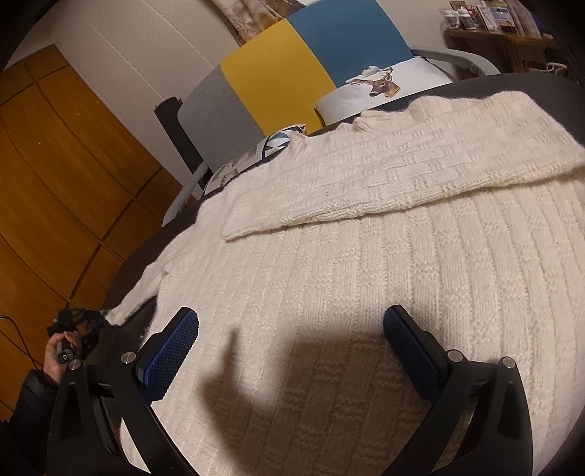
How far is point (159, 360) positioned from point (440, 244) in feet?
0.50

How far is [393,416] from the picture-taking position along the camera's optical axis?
0.07 meters

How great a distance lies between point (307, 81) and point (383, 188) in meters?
0.82

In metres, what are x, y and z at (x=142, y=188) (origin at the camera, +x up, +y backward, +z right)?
(0.361, -1.201, -0.951)

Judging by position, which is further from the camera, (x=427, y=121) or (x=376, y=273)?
(x=427, y=121)

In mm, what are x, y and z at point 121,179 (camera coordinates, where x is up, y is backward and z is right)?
(401, -1071, -1043)

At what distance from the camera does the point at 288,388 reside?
4.25 inches

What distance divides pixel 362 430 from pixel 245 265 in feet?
0.54

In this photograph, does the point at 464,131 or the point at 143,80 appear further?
the point at 143,80

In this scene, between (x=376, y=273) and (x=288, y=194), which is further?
(x=288, y=194)

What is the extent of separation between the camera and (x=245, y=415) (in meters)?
0.11

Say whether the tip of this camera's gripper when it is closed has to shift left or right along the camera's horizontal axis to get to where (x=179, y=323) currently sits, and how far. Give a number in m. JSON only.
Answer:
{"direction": "left", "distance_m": 0.050}

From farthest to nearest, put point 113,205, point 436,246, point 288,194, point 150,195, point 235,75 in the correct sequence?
point 150,195 > point 113,205 > point 235,75 > point 288,194 > point 436,246

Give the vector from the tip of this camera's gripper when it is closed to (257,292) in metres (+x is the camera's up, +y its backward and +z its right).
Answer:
(-0.001, -0.043, -0.025)

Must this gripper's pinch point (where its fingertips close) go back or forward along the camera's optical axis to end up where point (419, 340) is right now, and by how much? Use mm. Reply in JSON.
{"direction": "back", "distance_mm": 58}

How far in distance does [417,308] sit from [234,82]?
1035mm

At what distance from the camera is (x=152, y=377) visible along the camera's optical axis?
0.06 metres

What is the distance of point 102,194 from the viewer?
94.2cm

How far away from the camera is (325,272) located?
0.15 m

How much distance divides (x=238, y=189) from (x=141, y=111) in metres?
1.40

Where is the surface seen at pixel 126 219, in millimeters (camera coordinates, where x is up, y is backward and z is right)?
(149, -1068, -954)

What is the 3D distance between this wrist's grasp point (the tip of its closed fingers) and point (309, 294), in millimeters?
20

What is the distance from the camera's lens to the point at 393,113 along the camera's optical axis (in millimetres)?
222

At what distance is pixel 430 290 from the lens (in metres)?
0.10

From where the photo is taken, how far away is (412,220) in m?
0.13

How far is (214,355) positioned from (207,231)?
0.639 feet

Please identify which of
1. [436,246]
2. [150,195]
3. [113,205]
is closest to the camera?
[436,246]
